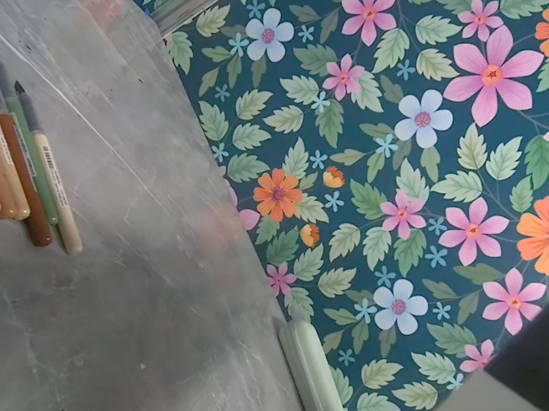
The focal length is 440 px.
Q1. Find the distance between the surface at (335, 132) and the camera. Round it. Spell it out.
A1. seventy-nine centimetres

Q2. Find the distance between the surface at (69, 238) and the camera. Round it. Spell it out.
A2. twenty-seven centimetres

Q3. Find the distance between the surface at (131, 347) and the camera. Round it. Spell it out.
A3. twenty-nine centimetres

Q4. Find the distance between the surface at (499, 193) and the camera. Round it. Spell it out.
A4. seventy-four centimetres

Q5. Find the distance between the surface at (69, 73) and the camera. Round it. Spell it out.
A5. thirty-nine centimetres

Q6. Find the distance between the surface at (299, 76) and the camera. Round it. Spell it out.
A6. eighty-one centimetres

